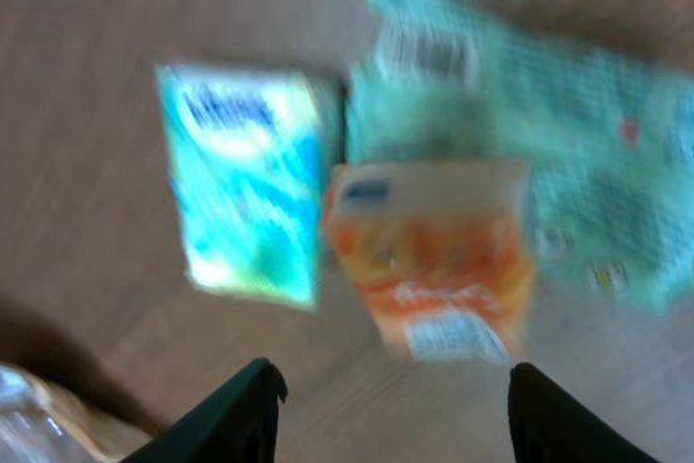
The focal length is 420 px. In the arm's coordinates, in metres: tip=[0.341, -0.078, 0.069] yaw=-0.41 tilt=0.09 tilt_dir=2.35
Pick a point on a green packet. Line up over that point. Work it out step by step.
Green packet: pixel (645, 140)
Spot straight below the gripper: (411, 318)
Offset right in the picture ≈ 0.062 m
Offset up in the picture ≈ 0.048 m
Picture right, in the arm's axes = (cos(yaw), sin(yaw)) = (cos(-0.41), sin(-0.41)) = (0.917, -0.399)
Picture up, in the arm's axes = (-sin(yaw), cos(yaw)) = (0.399, 0.917)
Move = offset right × picture right + offset up × picture up = 0.062 × (0.917, -0.399) + 0.048 × (0.399, 0.917) = (0.076, 0.019) m
Goal = tip + move = (0.341, -0.078) + (0.076, 0.019) = (0.417, -0.059) m
Distance to move = √(0.076² + 0.019²) = 0.078 m
Lined up before the move (within 0.02 m)? 0.078 ≥ 0.02, so no
